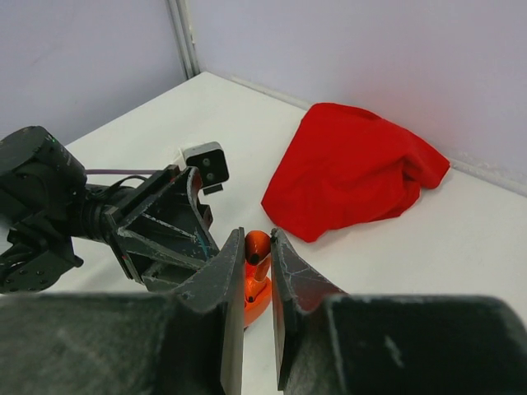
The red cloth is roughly 20.0 cm across.
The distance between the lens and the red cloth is 44.9 cm.
